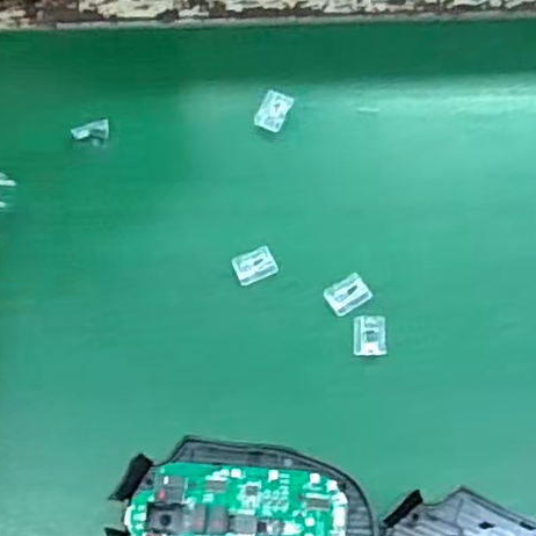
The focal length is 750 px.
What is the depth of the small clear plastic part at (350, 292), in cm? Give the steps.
Edges: (328, 307), (366, 284)
Actual span ≈ 2.3 cm
Span in the image = √((366 - 328)² + (307 - 284)²) = 44 px
Distance from the camera = focal length · actual span / span in the image = 750 · 2.3 / 44 = 39.2 cm
